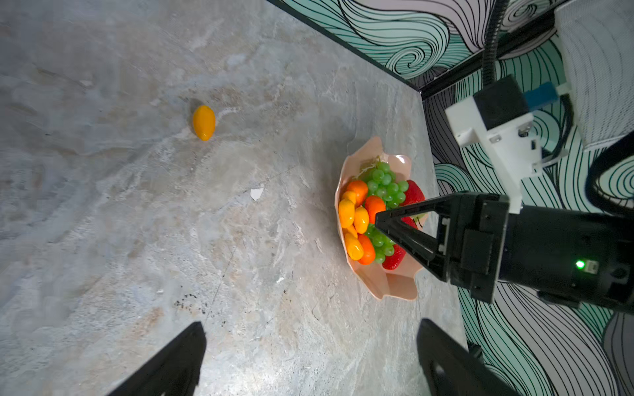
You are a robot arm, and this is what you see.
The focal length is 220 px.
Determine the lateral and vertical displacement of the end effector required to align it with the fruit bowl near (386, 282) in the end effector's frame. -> Right 118 mm, then down 178 mm.
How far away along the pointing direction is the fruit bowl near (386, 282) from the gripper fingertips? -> 199 mm.
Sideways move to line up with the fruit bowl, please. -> Right 118 mm.
